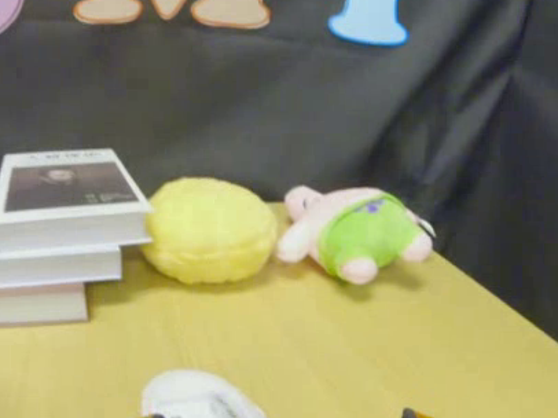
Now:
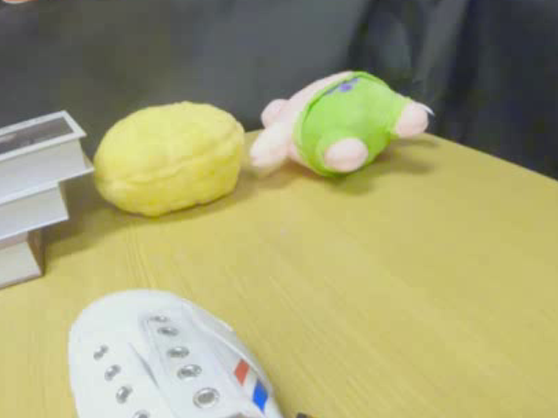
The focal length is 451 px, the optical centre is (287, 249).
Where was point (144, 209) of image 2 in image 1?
[182, 278]
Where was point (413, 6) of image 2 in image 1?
[441, 109]
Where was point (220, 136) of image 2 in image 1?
[262, 233]
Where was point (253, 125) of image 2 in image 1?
[268, 192]
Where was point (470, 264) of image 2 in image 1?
[437, 381]
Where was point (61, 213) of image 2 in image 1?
[115, 272]
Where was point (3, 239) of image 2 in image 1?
[59, 284]
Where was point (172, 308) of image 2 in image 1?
[228, 393]
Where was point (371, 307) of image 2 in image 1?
[361, 406]
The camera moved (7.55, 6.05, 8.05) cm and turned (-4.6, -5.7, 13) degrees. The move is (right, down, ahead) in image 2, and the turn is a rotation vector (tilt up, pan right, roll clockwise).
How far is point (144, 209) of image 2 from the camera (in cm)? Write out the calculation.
Match in image 1: (182, 278)
Lens distortion: too large to triangulate
Estimated depth ≈ 41.5 cm
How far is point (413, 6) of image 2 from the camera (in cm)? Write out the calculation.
Match in image 1: (441, 109)
Lens distortion: too large to triangulate
Estimated depth ≈ 73.9 cm
